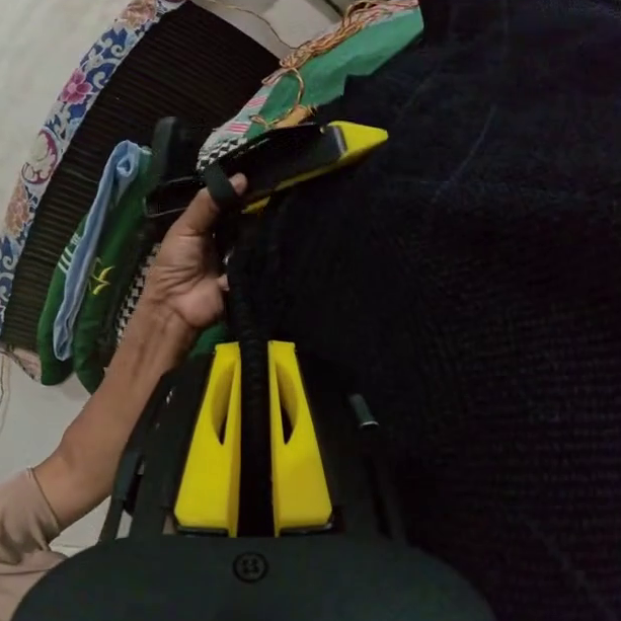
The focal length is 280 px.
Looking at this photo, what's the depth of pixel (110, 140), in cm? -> About 78.3 cm from the camera.
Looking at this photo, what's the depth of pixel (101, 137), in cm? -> About 76.1 cm from the camera.
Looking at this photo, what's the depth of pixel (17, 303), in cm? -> About 79.5 cm from the camera.
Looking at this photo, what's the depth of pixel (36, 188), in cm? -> About 69.8 cm from the camera.
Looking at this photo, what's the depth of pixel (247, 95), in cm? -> About 93.2 cm from the camera.
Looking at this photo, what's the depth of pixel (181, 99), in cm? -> About 84.0 cm from the camera.
